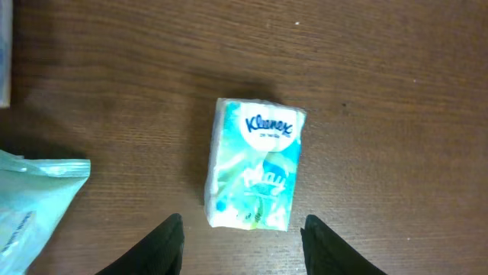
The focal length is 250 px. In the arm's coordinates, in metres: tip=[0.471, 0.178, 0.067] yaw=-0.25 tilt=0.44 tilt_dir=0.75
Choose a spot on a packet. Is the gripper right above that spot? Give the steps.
Packet: pixel (258, 125)
Going straight down, the gripper lands at: (224, 198)
Offset right in the image ≈ 0.017 m
Offset up in the image ≈ 0.038 m
Image right, in the arm's axes = (cos(yaw), sin(yaw)) = (cos(-0.25), sin(-0.25)) = (0.969, -0.247)
Image up, in the arm's axes = (-sin(yaw), cos(yaw)) = (0.247, 0.969)
Move = offset right × image right + offset up × image up = 0.017 × (0.969, -0.247) + 0.038 × (0.247, 0.969) = (0.026, 0.033) m
New position = tip + move = (0.471, 0.178) + (0.026, 0.033) = (0.497, 0.211) m
Length of the move = √(0.026² + 0.033²) = 0.042 m
Lined up (within 0.02 m)? 0.042 ≥ 0.02, so no
